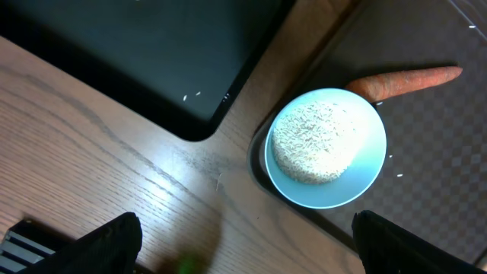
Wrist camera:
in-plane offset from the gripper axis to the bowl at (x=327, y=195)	right 88 millimeters, down 100 millimeters
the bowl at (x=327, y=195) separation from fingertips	193 millimeters
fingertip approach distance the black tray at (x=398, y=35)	216 millimeters
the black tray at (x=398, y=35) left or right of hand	right
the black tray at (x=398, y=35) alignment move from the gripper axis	right 165 millimeters, up 55 millimeters
